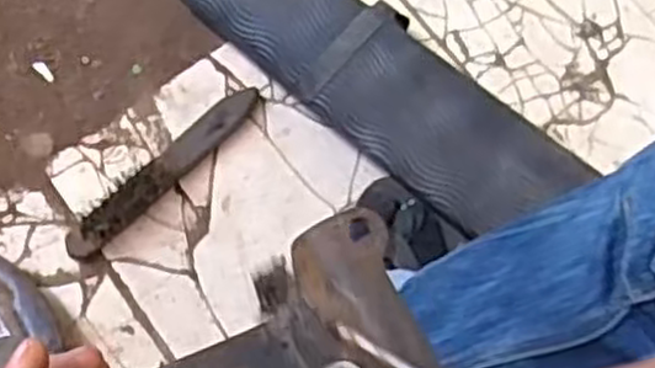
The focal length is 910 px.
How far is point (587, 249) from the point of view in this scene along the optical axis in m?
0.529

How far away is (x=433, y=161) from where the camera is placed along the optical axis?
2.737 feet

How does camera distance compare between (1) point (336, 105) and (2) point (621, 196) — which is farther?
(1) point (336, 105)

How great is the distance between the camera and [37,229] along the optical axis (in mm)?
821

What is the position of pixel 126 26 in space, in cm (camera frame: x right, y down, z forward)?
(-20.3, -15.9, 89.4)

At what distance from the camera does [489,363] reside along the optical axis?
1.926ft

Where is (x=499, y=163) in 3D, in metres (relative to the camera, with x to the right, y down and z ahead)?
(0.145, -0.019, 0.834)

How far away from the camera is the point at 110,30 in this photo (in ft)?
2.922

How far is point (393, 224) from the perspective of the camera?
2.732 feet

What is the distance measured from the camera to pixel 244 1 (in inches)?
33.12

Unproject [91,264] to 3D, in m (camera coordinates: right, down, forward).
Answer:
(-0.217, 0.074, 0.814)

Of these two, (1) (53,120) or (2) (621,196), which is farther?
(1) (53,120)

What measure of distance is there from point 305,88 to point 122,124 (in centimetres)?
18.1

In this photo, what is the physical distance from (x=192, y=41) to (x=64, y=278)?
271mm

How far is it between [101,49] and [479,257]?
45.0 cm

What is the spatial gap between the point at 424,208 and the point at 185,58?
27.3 centimetres

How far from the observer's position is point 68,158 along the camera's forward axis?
84.5 cm

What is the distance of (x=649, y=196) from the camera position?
1.606 feet

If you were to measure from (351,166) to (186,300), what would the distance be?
0.675 feet
